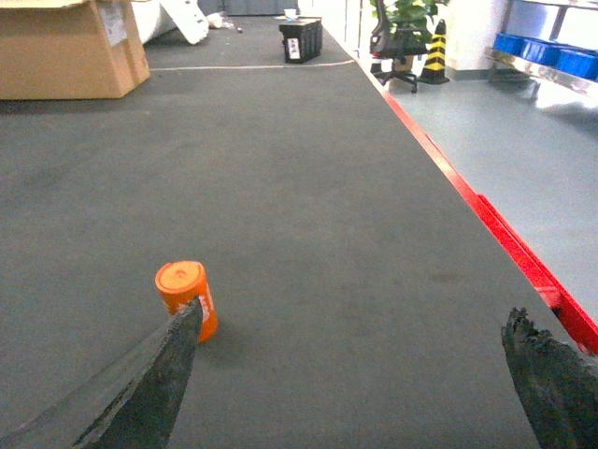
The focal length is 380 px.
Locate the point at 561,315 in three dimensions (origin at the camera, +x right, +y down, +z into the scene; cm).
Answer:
(30.0, 9.7, 44.0)

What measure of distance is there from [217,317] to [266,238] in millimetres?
150

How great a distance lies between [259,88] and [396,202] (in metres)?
0.737

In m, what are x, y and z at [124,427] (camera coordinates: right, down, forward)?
(-0.033, 0.035, 0.067)

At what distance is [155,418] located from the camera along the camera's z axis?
78 mm

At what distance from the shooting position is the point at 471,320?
0.409 metres

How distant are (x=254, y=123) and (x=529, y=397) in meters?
0.896

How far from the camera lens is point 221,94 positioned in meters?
1.106

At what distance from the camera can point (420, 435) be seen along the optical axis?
31.7cm

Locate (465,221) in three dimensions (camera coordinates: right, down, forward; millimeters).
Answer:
(240, -18, 564)

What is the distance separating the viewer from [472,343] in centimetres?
38.6

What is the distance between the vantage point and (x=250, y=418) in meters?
0.326

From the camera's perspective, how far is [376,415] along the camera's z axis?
1.078ft

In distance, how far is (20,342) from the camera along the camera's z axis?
0.391 metres

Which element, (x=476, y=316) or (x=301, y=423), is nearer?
(x=301, y=423)

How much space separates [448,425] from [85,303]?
40.3cm

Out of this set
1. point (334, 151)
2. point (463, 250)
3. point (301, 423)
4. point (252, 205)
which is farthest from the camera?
point (334, 151)

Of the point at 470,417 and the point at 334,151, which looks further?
the point at 334,151

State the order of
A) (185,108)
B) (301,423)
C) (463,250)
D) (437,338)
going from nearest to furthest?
(301,423) → (437,338) → (463,250) → (185,108)

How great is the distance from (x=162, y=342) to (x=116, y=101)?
1.173 metres

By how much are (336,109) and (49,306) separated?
0.789m

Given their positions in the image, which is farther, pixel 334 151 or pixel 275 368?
pixel 334 151

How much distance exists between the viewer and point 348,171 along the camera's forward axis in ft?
2.306
